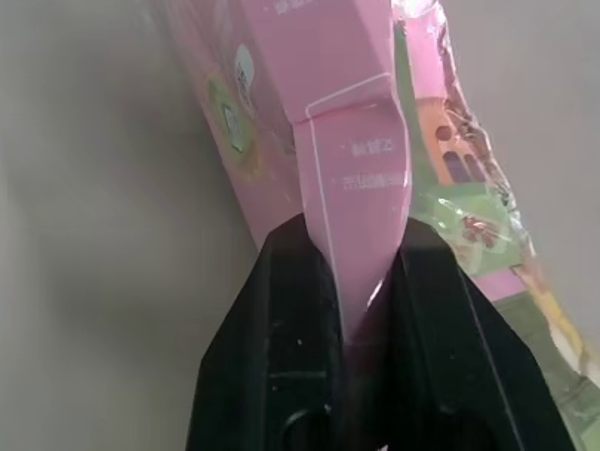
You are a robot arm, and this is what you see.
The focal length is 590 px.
3D distance between the point at (61, 30) and the point at (110, 126) = 36 mm.
depth diff the point at (465, 257) - the point at (420, 370) = 34 mm.
nearer the camera, the point at (42, 98) or the point at (202, 76) = The point at (202, 76).
